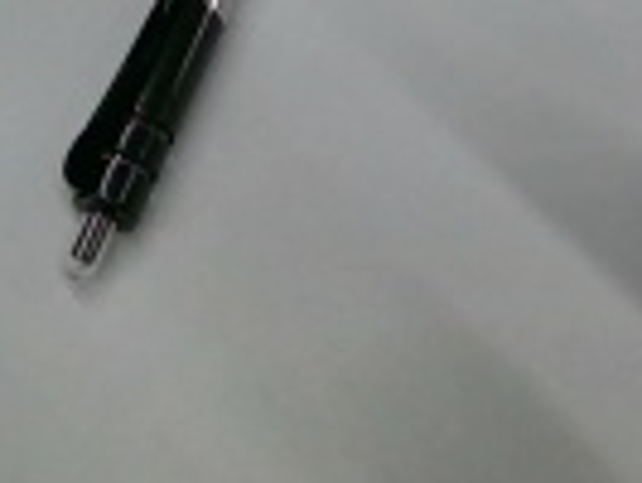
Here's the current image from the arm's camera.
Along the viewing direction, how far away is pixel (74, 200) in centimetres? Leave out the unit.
18.2

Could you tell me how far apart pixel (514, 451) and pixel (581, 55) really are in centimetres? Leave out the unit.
7.4

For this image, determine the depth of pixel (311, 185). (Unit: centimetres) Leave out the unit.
18.0

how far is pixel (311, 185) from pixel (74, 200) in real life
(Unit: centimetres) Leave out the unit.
4.1

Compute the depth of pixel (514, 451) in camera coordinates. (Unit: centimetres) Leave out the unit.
15.8

